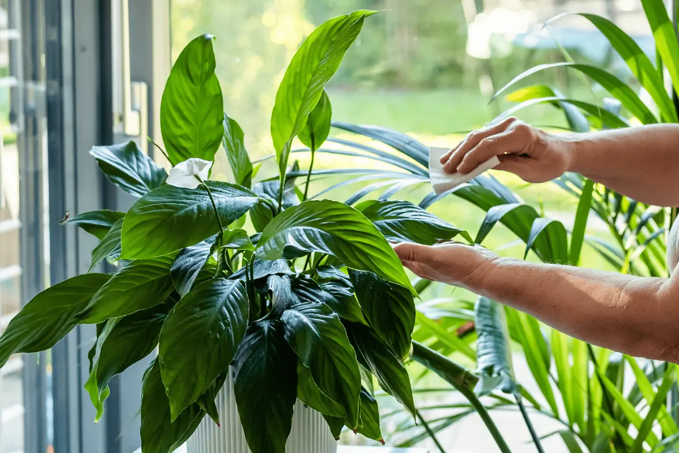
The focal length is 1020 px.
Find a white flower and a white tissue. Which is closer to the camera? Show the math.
White flower: at (189, 173), depth ≈ 106.0 cm
White tissue: at (452, 178), depth ≈ 123.4 cm
Compare the depths: 106.0 < 123.4
Answer: white flower
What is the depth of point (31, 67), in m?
1.504
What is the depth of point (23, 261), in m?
1.512
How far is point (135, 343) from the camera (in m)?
1.119
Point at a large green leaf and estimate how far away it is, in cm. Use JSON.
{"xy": [310, 78], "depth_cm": 112.8}
